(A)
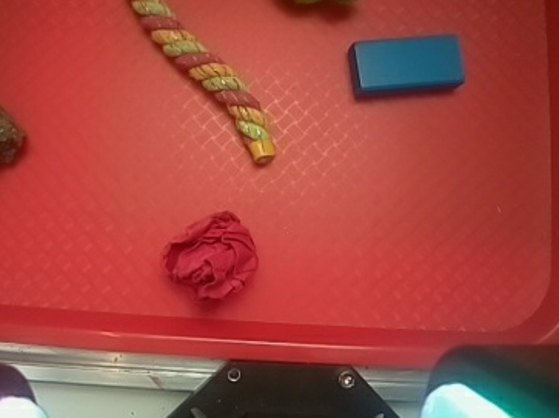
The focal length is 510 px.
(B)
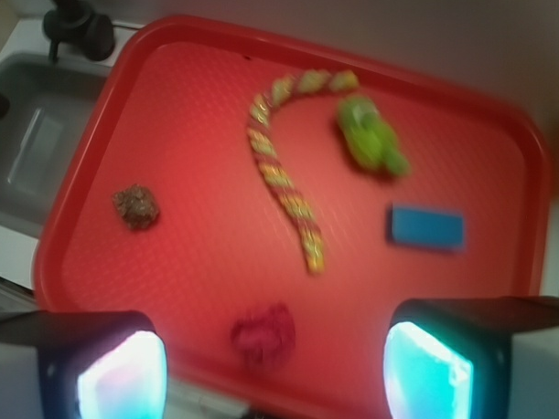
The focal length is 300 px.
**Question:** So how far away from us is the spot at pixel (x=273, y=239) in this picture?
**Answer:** 24.8 centimeters

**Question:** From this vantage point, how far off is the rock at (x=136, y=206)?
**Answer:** 23.3 centimeters

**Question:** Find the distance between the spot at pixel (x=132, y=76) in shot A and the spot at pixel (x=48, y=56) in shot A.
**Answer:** 5.2 centimeters

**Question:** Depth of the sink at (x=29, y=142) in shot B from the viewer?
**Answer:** 27.6 centimeters

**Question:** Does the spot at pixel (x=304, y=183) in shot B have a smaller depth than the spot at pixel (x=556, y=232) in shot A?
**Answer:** Yep

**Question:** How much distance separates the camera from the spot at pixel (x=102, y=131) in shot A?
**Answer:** 28.4 centimeters

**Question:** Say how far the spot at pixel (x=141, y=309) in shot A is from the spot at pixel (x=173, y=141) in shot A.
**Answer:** 9.7 centimeters

